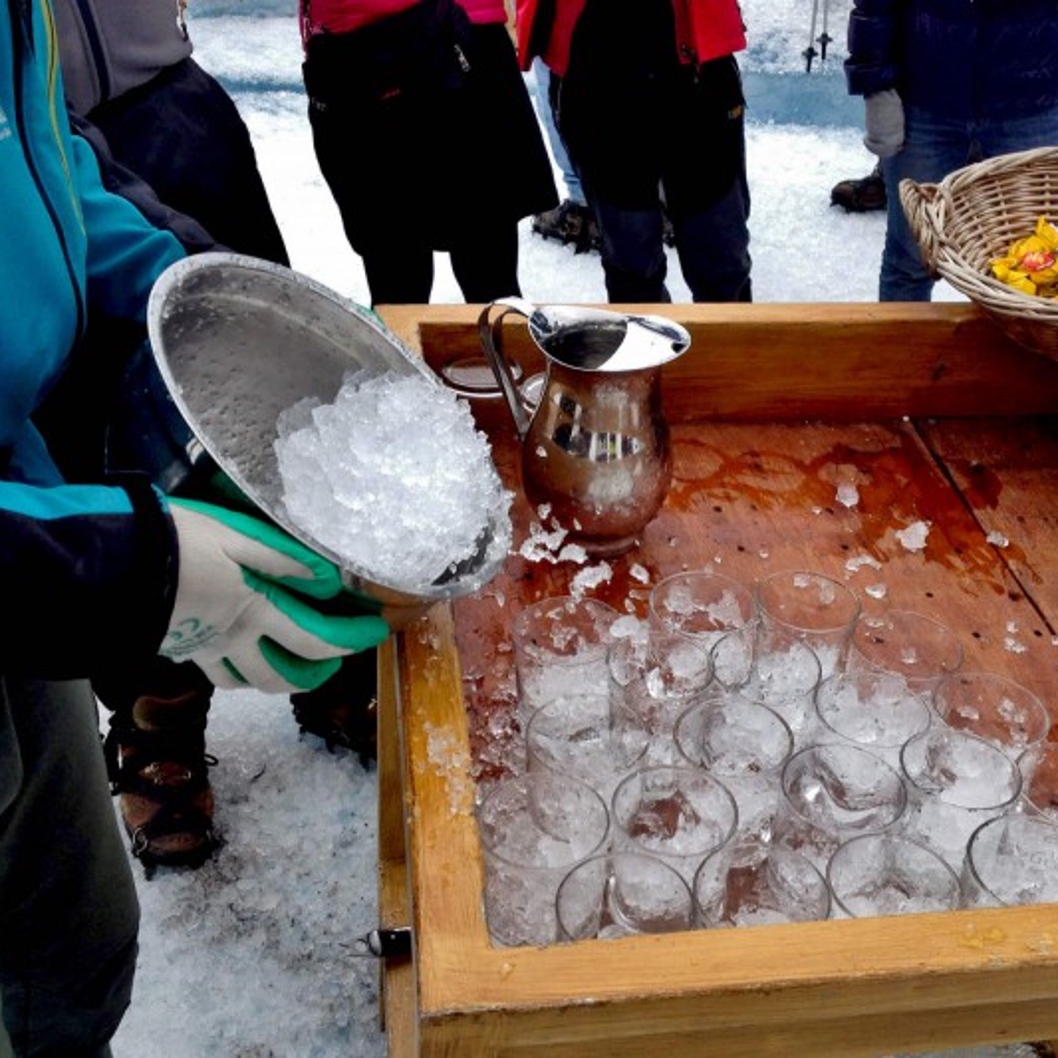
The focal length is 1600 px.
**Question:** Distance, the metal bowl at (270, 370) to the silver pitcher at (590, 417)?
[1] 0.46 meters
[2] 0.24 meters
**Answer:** [2]

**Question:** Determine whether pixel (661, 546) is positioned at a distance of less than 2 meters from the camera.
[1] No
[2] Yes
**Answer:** [2]

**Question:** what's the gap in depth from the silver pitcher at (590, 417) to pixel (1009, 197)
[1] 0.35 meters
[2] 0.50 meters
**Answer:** [1]

